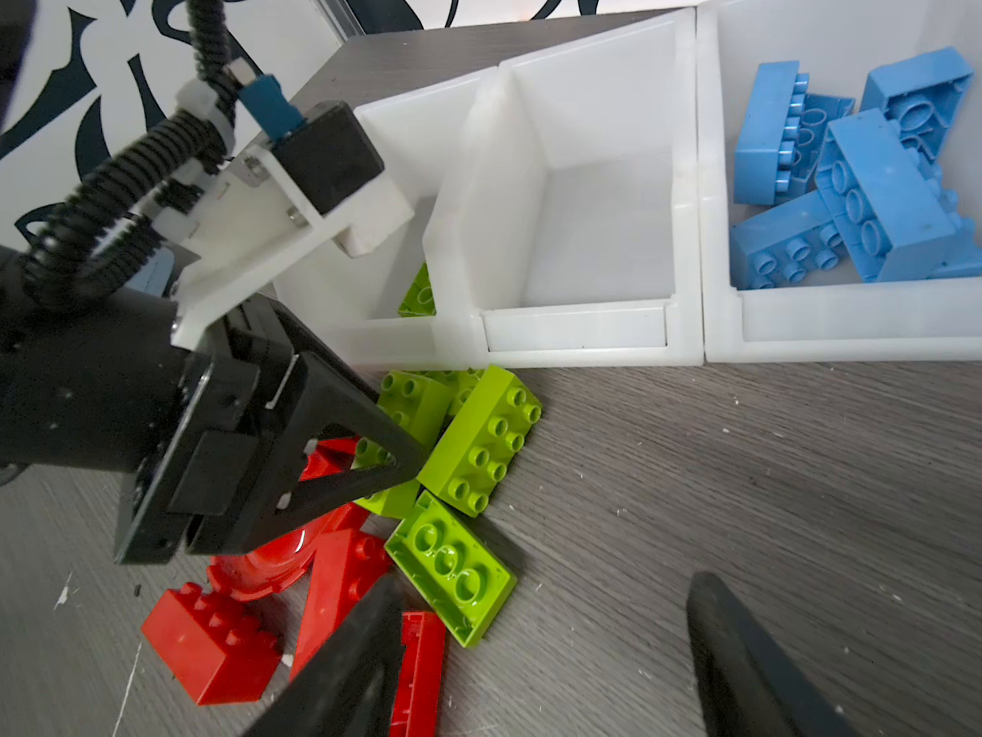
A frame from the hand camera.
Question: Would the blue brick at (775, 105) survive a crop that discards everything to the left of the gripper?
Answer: Yes.

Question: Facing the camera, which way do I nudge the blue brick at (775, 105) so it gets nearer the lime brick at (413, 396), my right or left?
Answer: Right.

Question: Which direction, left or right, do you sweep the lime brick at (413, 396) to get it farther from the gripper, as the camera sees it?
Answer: Left.

